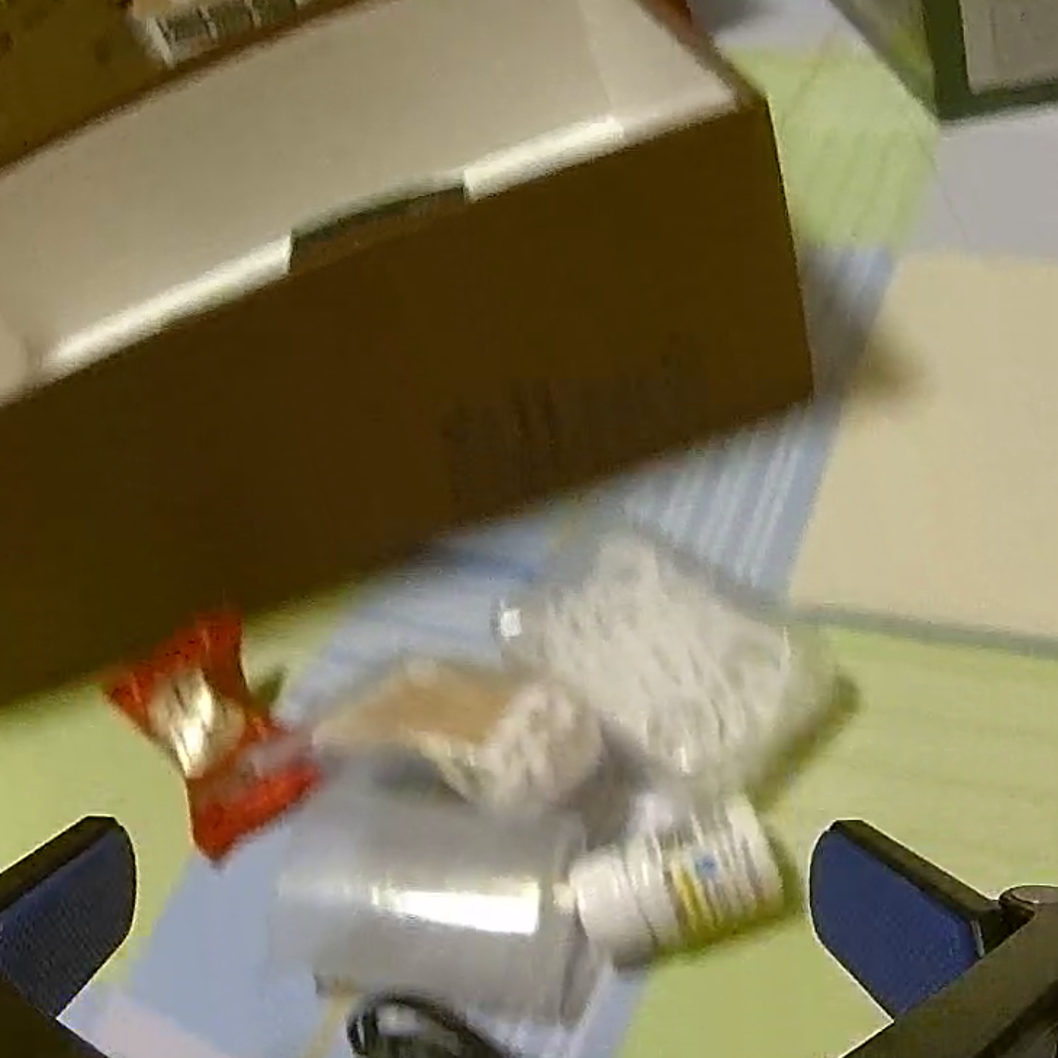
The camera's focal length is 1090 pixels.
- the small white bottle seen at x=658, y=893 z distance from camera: 24.5 cm.
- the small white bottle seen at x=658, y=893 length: 4.9 cm.
